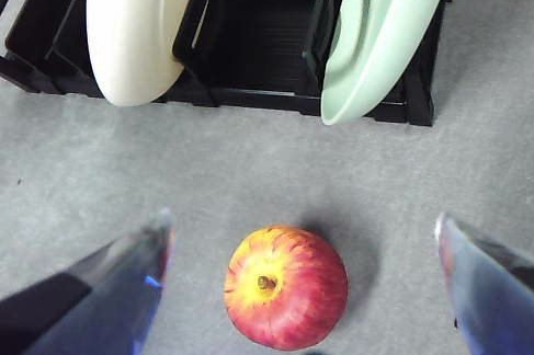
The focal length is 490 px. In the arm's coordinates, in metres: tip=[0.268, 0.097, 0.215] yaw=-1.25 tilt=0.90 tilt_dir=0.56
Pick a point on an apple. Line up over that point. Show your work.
Apple: at (287, 276)
Spot straight below the gripper: (398, 325)
Error right in the image: about -0.051 m
Error up in the image: about 0.018 m
Image right, in the arm's axes = (cos(yaw), sin(yaw)) = (cos(-1.25), sin(-1.25)) = (0.315, -0.949)
Image up, in the arm's axes = (-sin(yaw), cos(yaw)) = (0.949, 0.315)
Move = error right * image right + error up * image up = -0.051 * (0.315, -0.949) + 0.018 * (0.949, 0.315) = (0.001, 0.054) m
New position = tip + move = (0.268, 0.097) + (0.001, 0.054) = (0.269, 0.151) m
Length of the move = sqrt(0.001^2 + 0.054^2) = 0.054 m
Already lined up (within 0.02 m)? 0.054 >= 0.02, so no
